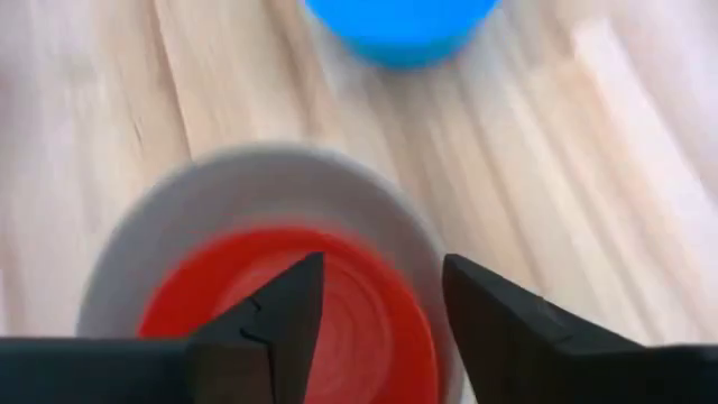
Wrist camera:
> To line the tool tip up with the light blue bowl near (405, 34), do you move up or down in the image? Tell me briefly.
Looks like up.
> Is the light blue bowl near (405, 34) on the gripper's right or left side? Tell me briefly.
right
> how far should the hand go to the side and up or down to be in front of the red bowl near (375, 357)
Measure in cm. Answer in a sentence.
Go 0.2 cm to the left and 7.8 cm down.
